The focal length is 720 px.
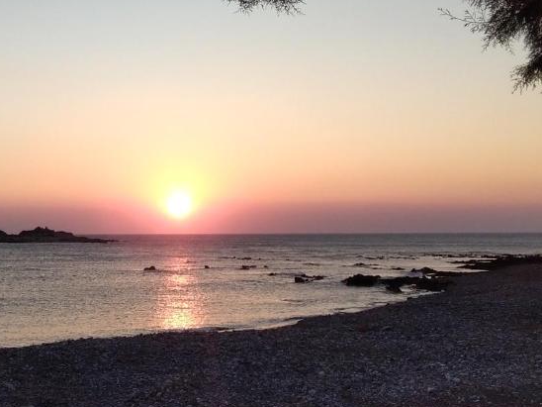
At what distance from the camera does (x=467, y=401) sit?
40.0 ft

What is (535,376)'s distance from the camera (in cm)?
1397

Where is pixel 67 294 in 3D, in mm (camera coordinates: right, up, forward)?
(-13148, -5909, 45634)

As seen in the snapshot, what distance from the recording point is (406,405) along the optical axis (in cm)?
1199

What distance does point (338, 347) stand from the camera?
1825 centimetres

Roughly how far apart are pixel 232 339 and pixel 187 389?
27.0 feet

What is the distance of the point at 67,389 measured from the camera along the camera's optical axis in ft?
45.0

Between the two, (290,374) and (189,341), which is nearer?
(290,374)

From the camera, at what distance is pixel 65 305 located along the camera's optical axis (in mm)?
38694

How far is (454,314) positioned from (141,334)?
10.9 meters

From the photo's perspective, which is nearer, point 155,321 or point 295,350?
point 295,350

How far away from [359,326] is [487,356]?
7109 millimetres

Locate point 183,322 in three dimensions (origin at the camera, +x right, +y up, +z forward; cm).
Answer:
(-395, -535, 3229)

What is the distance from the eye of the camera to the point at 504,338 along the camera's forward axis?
19290 mm

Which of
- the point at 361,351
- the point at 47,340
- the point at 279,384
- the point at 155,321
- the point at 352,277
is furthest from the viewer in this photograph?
the point at 352,277

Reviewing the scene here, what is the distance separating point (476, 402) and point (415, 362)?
3545mm

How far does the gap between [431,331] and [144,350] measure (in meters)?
8.16

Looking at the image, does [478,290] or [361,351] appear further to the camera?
[478,290]

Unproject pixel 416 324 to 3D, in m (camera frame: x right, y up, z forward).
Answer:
(4.43, -3.72, 22.98)

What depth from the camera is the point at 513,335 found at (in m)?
19.9

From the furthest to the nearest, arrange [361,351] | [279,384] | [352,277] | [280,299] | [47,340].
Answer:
[352,277]
[280,299]
[47,340]
[361,351]
[279,384]

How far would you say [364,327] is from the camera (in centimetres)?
2269

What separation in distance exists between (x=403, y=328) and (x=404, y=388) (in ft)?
30.0
